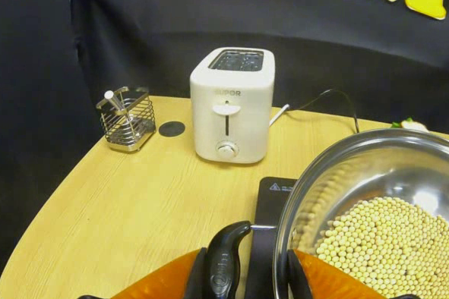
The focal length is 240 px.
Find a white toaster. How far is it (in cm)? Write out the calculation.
Position in the image: (231, 80)
Endpoints: (191, 101), (271, 107)
Apparent span = √((271 − 191)² + (107 − 101)²) = 80 px
Real span ≈ 11.0 cm
Distance from the camera = focal length × real span / apparent span = 240 × 11.0 / 80 = 33.0 cm
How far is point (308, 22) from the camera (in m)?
0.49
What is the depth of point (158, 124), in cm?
47.1
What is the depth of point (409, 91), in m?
0.57
